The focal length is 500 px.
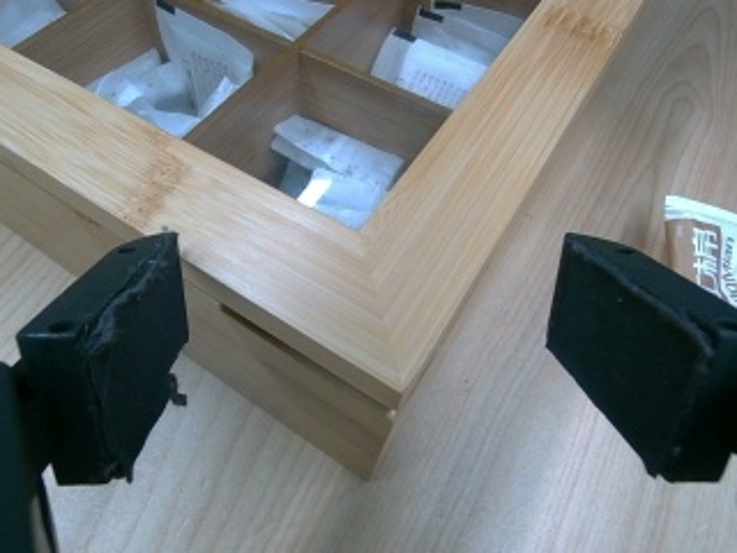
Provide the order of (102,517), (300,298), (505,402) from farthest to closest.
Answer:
(505,402)
(102,517)
(300,298)

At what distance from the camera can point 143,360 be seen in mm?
78

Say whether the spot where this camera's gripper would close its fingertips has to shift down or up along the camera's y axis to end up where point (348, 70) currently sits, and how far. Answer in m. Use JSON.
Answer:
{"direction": "up", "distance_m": 0.063}

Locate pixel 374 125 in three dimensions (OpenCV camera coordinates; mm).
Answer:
(1, -46, 154)

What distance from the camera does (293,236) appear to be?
10.9 cm

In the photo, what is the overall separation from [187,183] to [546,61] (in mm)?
101

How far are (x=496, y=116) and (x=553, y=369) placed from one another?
9.8 centimetres

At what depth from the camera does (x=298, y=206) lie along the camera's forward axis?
0.112m

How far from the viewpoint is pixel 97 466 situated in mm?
67

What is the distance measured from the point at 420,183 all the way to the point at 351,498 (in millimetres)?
101

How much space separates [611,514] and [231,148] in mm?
161

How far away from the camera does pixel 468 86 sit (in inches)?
7.16

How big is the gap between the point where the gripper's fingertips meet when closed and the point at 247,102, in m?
0.070

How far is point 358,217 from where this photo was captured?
0.144 m

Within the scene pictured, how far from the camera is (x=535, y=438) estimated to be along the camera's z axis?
17.1 cm

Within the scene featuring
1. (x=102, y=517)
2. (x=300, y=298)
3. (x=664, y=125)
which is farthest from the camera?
(x=664, y=125)

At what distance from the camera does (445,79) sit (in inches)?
7.25

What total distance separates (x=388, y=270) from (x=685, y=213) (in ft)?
0.492

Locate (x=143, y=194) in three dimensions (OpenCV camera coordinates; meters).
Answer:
(-0.050, -0.018, 0.109)

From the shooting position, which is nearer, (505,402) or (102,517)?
(102,517)

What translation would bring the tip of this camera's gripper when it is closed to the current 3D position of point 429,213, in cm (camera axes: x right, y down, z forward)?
(1.1, -1.6, 0.1)

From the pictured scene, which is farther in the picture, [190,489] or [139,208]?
[190,489]

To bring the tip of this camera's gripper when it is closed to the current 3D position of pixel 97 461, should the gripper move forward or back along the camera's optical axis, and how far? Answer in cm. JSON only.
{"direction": "back", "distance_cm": 4.5}

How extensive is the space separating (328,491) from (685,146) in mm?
227

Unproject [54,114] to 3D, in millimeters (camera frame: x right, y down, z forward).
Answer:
(-76, -39, 115)

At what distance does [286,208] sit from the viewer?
11.2 cm
